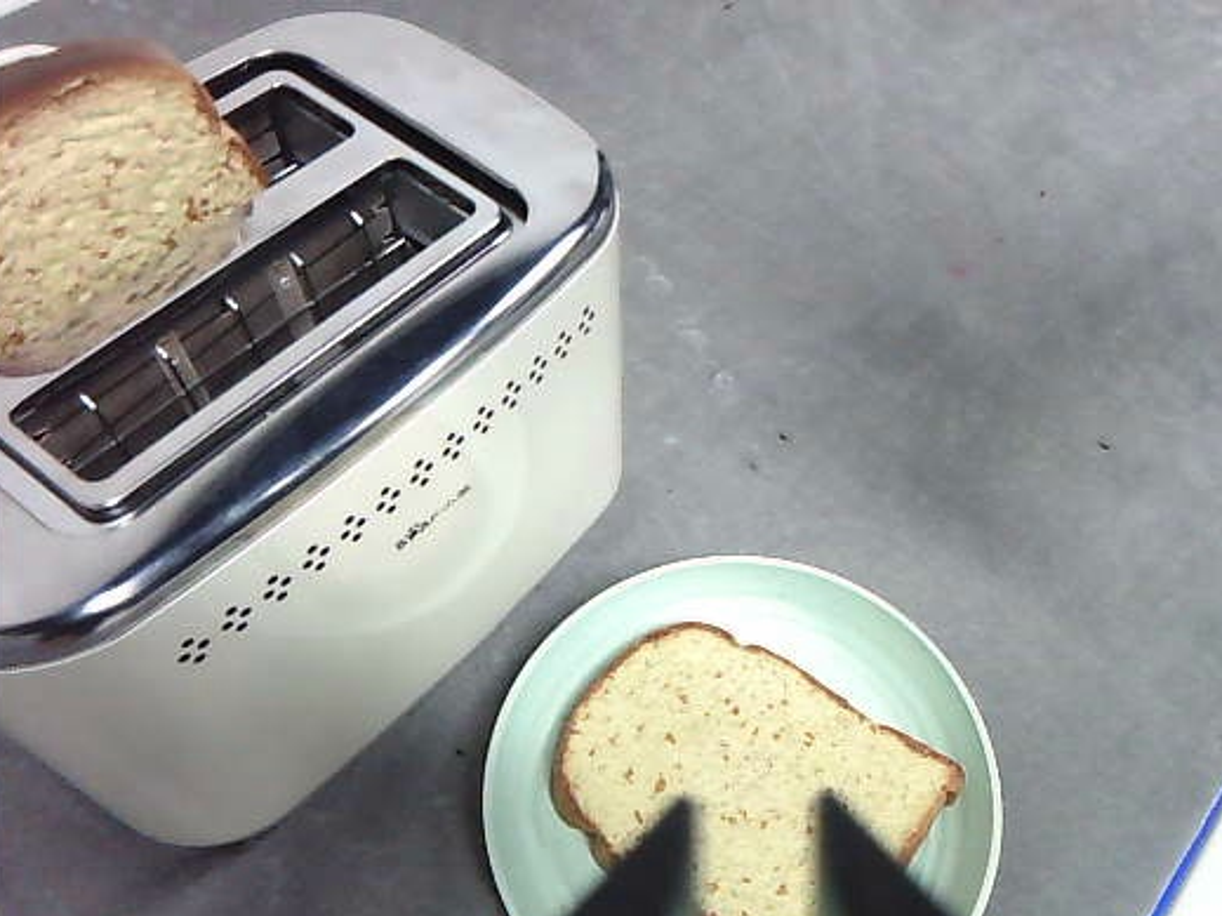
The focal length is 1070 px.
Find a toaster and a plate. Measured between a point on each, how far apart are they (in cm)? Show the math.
Toaster: at (271, 507), depth ≈ 28.3 cm
Plate: at (815, 618), depth ≈ 48.1 cm
Gap across the image ≈ 15.9 cm
Depth gap = 48.1 - 28.3 = 19.8 cm
Total distance = sqrt(gap across the image^2 + depth gap^2) = sqrt(15.9^2 + 19.8^2) = 25.4 cm
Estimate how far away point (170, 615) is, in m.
0.275
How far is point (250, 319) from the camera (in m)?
0.336
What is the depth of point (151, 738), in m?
0.309
